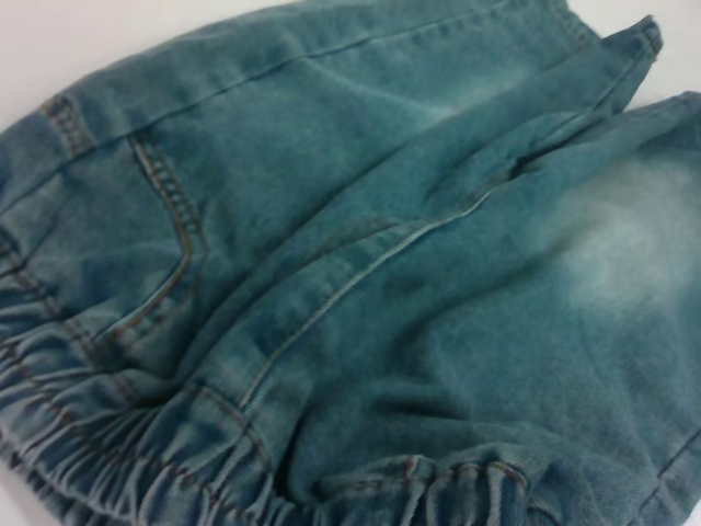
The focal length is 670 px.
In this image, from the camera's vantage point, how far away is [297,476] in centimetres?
24.6

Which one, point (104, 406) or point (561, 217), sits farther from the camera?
point (561, 217)

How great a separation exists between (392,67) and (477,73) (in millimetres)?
65

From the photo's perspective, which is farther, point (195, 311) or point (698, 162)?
point (698, 162)

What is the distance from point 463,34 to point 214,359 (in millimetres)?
292

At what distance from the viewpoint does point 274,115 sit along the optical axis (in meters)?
0.32

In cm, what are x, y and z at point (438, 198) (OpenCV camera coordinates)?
(4.9, -3.4, 33.8)

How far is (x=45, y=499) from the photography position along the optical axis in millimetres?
215

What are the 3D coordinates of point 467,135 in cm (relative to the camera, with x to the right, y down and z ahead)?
(6.9, -7.3, 37.2)

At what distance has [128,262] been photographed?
0.26 meters

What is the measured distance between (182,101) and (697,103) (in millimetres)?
350

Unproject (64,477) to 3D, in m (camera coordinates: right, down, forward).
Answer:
(-0.088, 0.066, 0.212)

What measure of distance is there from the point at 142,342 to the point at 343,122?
0.15m

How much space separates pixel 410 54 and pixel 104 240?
8.84 inches

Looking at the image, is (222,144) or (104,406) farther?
(222,144)

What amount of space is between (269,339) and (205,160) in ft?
0.28

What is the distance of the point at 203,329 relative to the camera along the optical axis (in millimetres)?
258

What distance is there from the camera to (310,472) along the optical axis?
24.8 centimetres

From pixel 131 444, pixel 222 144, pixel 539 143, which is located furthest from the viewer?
pixel 539 143

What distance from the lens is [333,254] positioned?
0.29m

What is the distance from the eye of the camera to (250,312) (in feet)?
0.86

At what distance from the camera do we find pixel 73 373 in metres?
0.23

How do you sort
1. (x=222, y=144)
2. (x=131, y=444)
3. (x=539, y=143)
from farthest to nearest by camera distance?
1. (x=539, y=143)
2. (x=222, y=144)
3. (x=131, y=444)
